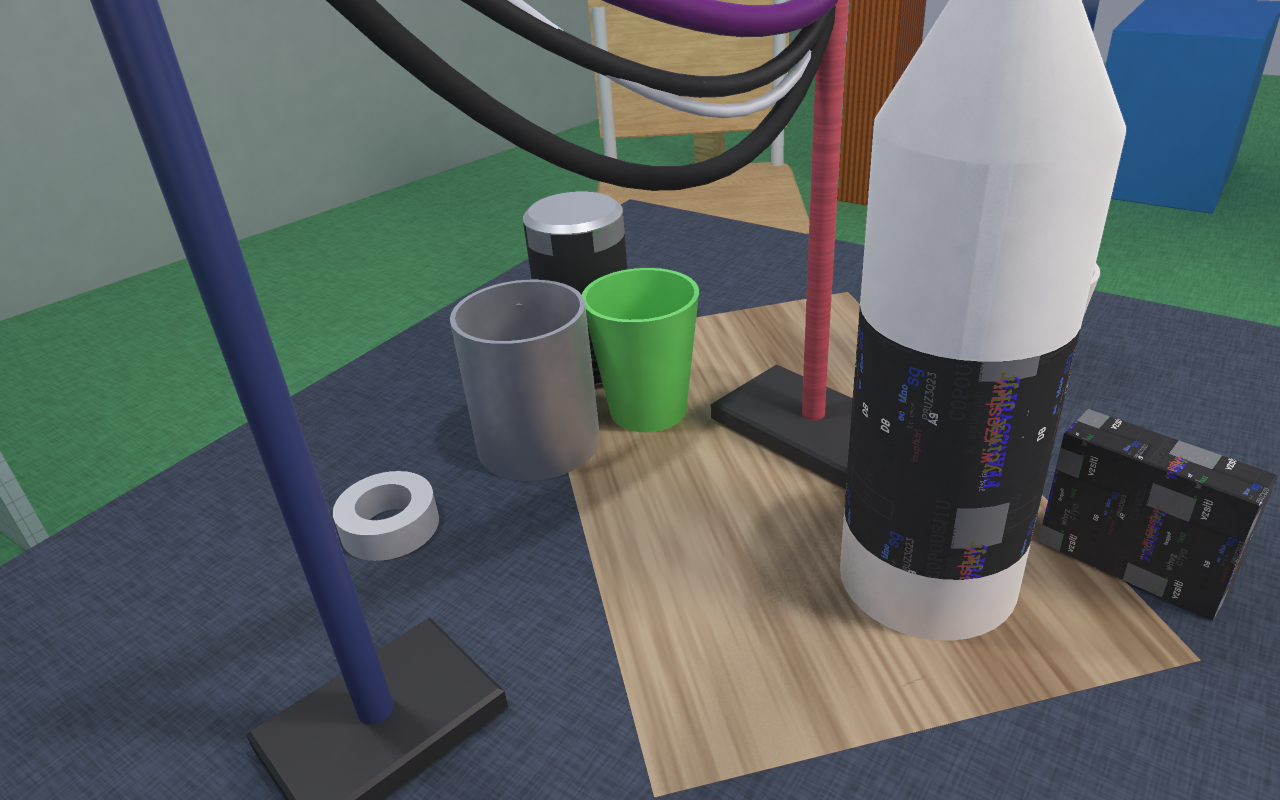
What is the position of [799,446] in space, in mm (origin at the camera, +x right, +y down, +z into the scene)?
(95, 28, 539)

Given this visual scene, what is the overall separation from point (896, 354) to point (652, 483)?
21.5cm

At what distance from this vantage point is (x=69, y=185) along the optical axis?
2.714 m

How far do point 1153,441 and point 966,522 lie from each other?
116 millimetres

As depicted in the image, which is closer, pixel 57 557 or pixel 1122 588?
pixel 1122 588

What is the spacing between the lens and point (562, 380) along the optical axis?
0.522m

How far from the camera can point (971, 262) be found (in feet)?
1.063

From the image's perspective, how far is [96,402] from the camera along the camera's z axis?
7.491 feet

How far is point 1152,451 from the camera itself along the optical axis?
1.385 ft

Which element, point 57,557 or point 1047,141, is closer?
point 1047,141

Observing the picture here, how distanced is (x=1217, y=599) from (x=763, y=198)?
1.570 meters

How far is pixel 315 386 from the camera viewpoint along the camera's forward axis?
66.2 centimetres

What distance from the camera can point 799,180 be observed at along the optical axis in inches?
127.88

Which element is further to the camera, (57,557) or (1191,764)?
(57,557)

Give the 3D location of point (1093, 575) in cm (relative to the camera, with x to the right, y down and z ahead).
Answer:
(23.0, 8.9, 45.7)

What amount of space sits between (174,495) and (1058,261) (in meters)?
0.514

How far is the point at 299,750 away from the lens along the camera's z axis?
1.260ft
